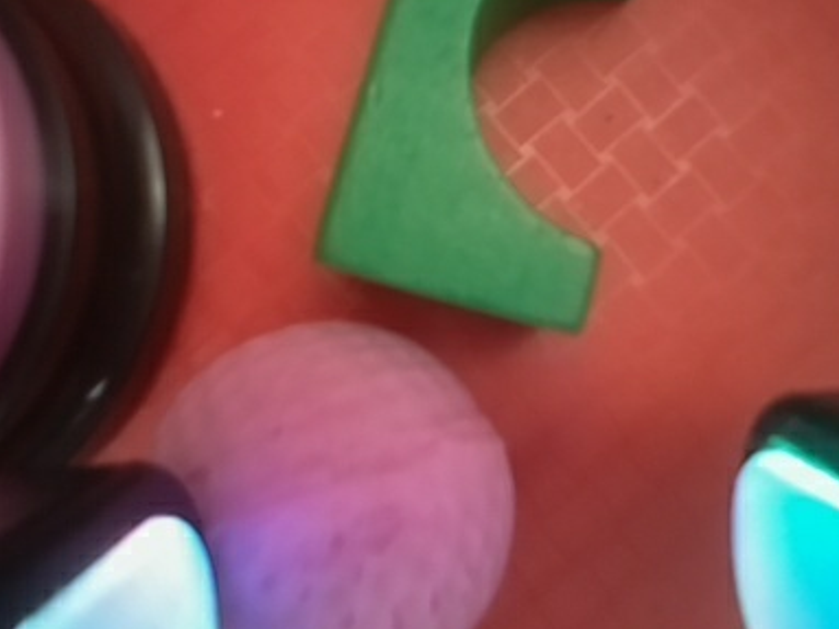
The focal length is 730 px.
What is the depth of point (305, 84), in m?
0.10
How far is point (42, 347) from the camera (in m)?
0.08
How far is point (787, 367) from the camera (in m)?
0.10
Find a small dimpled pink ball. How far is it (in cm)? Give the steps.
Pixel: (345, 470)
Opposite edges: (212, 550), (505, 453)
Size in the image = sqrt((505 - 212)^2 + (550 - 453)^2) = 309 px
Actual size ≈ 3.1 cm
Distance = focal length * actual size / size in the image = 730 * 3.1 / 309 = 7.3 cm
